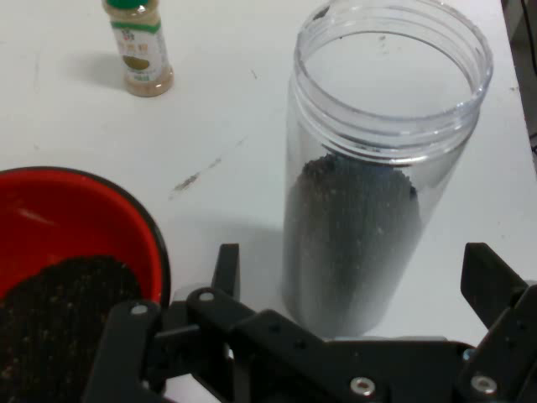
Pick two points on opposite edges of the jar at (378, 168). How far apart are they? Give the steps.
True size ~ 5.9 cm
Endpoints: (287, 164), (451, 172)
Apparent size = sqrt((451 - 287)**2 + (172 - 164)**2) = 164 px
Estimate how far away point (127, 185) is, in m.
0.351
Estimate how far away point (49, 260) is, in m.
0.304
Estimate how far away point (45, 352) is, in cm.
27.0
